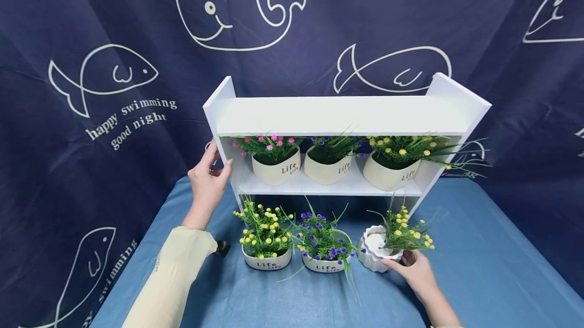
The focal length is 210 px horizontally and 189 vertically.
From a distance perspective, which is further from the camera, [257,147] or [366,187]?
[366,187]

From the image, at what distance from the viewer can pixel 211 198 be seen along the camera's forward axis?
37.7 centimetres

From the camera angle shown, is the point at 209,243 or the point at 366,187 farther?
the point at 366,187

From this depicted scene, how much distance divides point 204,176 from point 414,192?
0.423 metres

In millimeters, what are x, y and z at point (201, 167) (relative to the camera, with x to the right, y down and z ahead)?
(-147, 7, 367)

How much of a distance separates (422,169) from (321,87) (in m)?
0.298

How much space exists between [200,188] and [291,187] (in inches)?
7.46

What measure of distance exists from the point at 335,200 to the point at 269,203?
195 mm

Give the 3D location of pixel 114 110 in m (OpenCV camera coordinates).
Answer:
(-0.406, -0.138, 0.505)

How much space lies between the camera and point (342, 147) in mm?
420

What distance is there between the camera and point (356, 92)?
1.620ft

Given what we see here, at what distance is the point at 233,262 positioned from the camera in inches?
20.41

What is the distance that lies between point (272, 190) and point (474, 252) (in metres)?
0.510

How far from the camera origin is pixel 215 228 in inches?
23.70

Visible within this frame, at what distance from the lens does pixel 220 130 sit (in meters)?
0.357

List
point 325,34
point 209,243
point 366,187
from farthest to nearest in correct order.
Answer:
point 366,187, point 325,34, point 209,243

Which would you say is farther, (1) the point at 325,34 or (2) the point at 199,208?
(1) the point at 325,34

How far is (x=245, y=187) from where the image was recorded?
0.482 m

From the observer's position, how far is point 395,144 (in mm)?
403

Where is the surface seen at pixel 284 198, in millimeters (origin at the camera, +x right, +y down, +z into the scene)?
(-6, 118, 652)

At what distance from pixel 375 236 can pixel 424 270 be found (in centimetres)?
12.0

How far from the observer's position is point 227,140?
0.392 metres

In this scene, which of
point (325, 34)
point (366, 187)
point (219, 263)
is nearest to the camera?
point (325, 34)
